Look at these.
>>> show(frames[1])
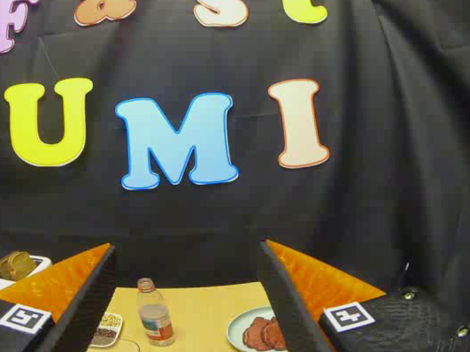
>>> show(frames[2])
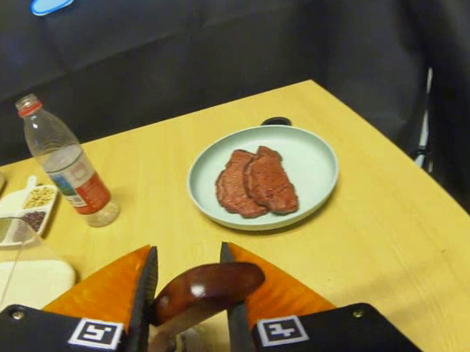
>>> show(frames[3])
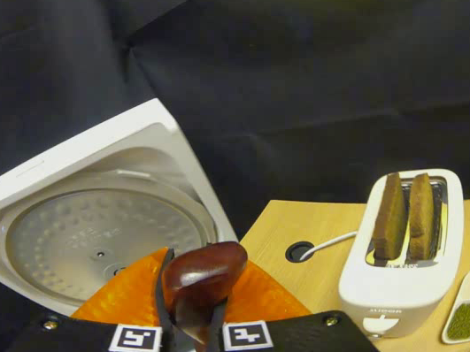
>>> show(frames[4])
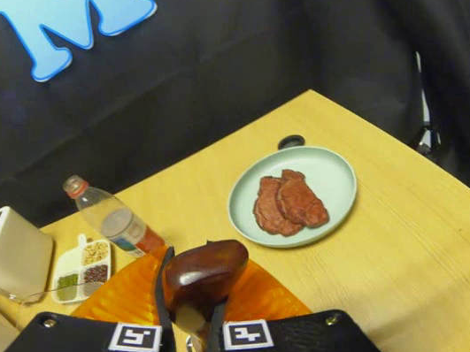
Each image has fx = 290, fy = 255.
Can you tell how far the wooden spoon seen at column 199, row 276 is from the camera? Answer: about 9.2 cm
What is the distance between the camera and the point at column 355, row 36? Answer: about 60.6 cm
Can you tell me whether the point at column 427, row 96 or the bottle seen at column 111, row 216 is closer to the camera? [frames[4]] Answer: the bottle seen at column 111, row 216
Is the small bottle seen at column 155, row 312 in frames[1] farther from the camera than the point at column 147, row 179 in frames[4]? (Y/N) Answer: N
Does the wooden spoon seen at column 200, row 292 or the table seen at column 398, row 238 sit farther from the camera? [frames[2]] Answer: the table
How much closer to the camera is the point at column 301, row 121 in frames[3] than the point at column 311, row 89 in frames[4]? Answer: 12.0 cm
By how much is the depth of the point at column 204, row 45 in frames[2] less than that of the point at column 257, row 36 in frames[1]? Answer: 27.2 cm
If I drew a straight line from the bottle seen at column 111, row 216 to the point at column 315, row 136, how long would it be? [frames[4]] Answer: about 40.0 cm
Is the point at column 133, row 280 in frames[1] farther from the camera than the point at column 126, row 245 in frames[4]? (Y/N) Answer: Y
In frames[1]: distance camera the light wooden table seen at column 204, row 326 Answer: about 61.2 cm
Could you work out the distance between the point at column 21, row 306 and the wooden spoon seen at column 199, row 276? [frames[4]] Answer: about 65.3 cm
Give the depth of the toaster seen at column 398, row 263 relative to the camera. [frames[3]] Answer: about 24.6 cm
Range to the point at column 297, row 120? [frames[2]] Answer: about 49.9 cm
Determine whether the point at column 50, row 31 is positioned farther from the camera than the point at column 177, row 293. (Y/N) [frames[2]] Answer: Y
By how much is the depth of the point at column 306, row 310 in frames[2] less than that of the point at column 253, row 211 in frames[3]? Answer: 69.7 cm
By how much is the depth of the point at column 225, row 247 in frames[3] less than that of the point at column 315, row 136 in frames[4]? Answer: 43.3 cm
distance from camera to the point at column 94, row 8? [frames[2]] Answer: about 46.6 cm
